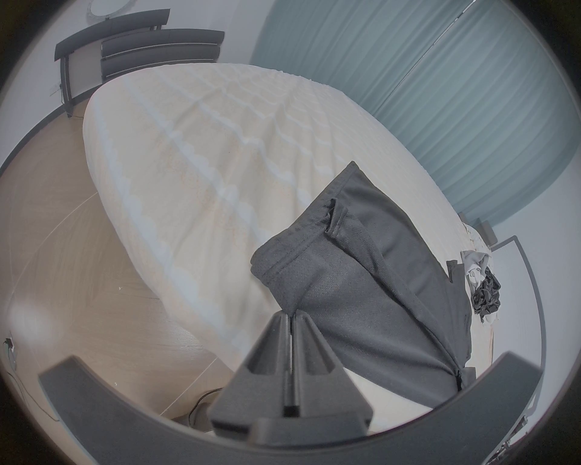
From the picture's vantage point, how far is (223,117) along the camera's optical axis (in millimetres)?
192

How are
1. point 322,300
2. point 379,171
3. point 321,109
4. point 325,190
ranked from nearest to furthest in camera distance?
point 322,300 < point 325,190 < point 379,171 < point 321,109

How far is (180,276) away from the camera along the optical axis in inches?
3.93

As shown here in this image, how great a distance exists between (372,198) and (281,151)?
0.16m

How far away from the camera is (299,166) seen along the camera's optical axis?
0.20m

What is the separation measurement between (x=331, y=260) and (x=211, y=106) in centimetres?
28.9

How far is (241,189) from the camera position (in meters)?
0.15

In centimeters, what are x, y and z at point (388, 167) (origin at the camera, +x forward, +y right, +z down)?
(39.0, 28.6, -18.9)

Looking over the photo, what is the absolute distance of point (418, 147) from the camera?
109.0cm

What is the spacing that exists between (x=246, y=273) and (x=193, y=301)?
0.148ft

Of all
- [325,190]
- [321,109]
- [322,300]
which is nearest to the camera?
[322,300]

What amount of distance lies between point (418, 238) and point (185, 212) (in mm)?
368

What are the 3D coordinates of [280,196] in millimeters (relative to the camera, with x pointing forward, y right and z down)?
(166, -11, -39)

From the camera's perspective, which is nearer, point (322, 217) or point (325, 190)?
point (322, 217)

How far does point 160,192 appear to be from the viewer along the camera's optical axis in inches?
4.45

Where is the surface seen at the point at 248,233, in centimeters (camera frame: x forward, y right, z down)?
(13.2, -3.6, 0.1)

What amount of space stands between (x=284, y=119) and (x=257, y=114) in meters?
0.06

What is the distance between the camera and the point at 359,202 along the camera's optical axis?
0.710ft

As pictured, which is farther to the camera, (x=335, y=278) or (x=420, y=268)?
(x=420, y=268)

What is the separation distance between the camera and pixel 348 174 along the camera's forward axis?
237 millimetres

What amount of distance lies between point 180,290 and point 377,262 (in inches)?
7.68

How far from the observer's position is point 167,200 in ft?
0.37

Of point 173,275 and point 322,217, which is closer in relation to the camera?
point 173,275
